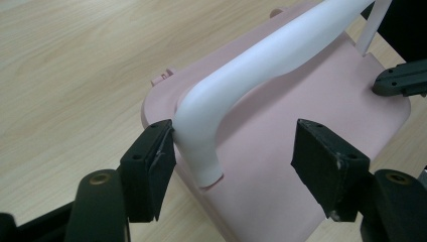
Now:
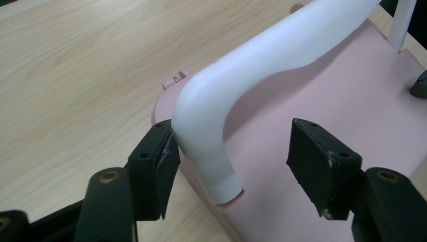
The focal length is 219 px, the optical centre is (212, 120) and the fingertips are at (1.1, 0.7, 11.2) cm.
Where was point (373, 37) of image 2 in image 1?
[344, 44]
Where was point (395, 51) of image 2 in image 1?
[360, 55]
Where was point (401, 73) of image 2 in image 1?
[364, 73]
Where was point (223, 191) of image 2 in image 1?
[205, 176]
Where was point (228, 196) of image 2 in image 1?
[211, 181]
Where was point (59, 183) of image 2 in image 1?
[50, 176]
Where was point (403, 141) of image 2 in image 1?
[364, 133]
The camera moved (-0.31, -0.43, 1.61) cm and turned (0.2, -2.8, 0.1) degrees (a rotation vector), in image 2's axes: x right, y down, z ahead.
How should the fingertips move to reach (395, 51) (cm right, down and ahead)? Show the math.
Match in image 1: (360, 55)
Lens distortion: small
Without the rotation = (360, 55) rotated by (-0.2, 2.8, -0.1) degrees = (376, 53)
Parallax in x = 376 - 395 = -19 px
Pixels from centre = 376 - 212 = 164 px
Depth = (focal length × move right - pixels from centre × move ahead) / parallax = (219 × (-0.31) - 164 × 1.61) / (-19) = (-67.89 - 264.04) / (-19) = -331.93 / (-19) = 17.5 cm
Right of the camera ≈ 14.8 cm
Down from the camera ≈ -5.6 cm
Offset = (right, down, depth) - fingertips = (14.8, -5.6, 17.5) - (1.1, 0.7, 11.2) = (13.7, -6.3, 6.3) cm
Would the fingertips close on that exact spot? no
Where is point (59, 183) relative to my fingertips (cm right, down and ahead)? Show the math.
Match in image 1: (50, 176)
Lens distortion: small
Without the rotation = (50, 176) rotated by (-0.2, 2.8, -0.1) degrees = (66, 175)
Parallax in y = 175 - 183 = -8 px, too small to triangulate
Estimated depth ≈ 24.5 cm
Right of the camera ≈ -17.3 cm
Down from the camera ≈ 7.1 cm
Offset = (right, down, depth) - fingertips = (-17.3, 7.1, 24.5) - (1.1, 0.7, 11.2) = (-18.4, 6.4, 13.3) cm
Would the fingertips close on that exact spot? no
